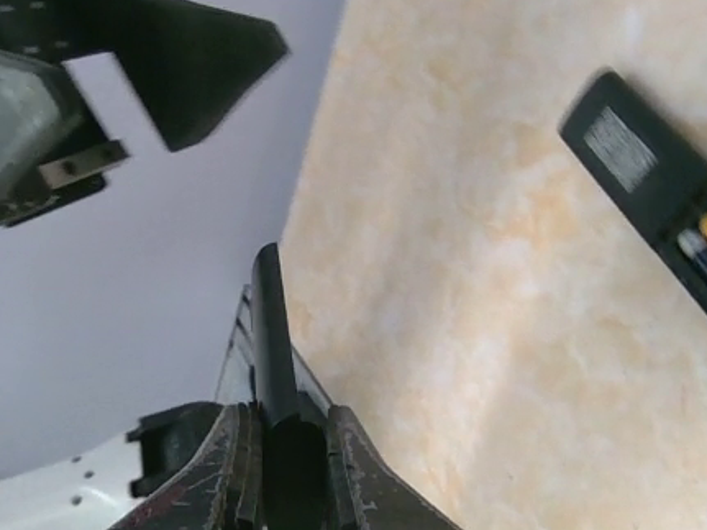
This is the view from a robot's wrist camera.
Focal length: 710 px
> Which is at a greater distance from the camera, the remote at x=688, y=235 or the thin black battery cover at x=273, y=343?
The remote.
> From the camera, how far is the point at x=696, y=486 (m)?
~0.286 m.
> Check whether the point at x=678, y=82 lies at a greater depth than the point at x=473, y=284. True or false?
False.
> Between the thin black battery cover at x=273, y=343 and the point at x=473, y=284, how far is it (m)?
~0.303 m.
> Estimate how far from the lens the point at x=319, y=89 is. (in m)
~0.749 m.
